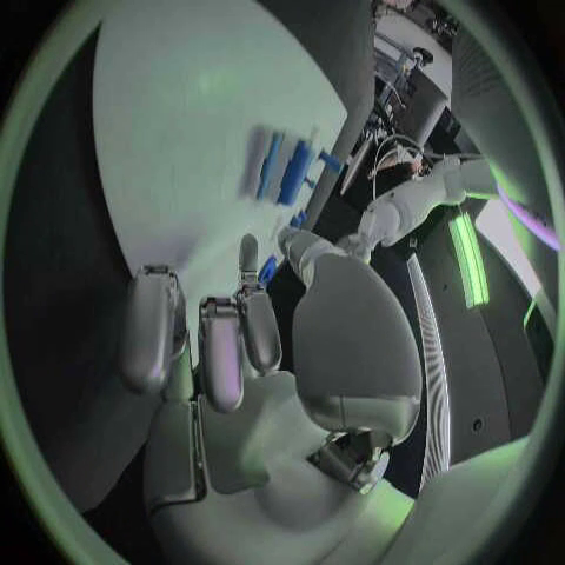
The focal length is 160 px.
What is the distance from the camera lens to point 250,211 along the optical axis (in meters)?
0.17

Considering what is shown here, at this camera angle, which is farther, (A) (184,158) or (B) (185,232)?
(B) (185,232)

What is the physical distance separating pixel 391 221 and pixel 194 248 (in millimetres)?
430

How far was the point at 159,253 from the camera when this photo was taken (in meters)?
0.09

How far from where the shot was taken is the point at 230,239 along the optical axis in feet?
0.53

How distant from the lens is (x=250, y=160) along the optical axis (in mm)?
120

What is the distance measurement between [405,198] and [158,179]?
0.51 m

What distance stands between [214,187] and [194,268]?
0.207 ft

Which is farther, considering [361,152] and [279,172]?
[361,152]

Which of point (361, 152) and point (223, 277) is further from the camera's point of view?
point (361, 152)

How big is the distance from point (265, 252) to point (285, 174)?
0.505ft

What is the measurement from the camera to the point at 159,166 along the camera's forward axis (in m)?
0.06

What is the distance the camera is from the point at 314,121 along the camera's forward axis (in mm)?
165

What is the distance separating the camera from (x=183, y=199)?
86 mm

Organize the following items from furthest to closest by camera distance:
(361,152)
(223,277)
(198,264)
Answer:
(361,152) → (223,277) → (198,264)

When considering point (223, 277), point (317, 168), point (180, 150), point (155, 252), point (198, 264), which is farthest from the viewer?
point (317, 168)

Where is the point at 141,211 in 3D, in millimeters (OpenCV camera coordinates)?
(-75, -31, 64)

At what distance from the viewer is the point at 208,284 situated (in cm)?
16.9

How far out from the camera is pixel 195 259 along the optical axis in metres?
0.13

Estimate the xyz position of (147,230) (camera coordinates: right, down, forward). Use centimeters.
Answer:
(-7.8, -2.5, 7.3)

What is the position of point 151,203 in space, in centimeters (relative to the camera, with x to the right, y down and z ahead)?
(-7.1, -3.5, 6.7)

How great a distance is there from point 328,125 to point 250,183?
0.600ft

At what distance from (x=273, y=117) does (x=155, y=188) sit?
4.14 inches
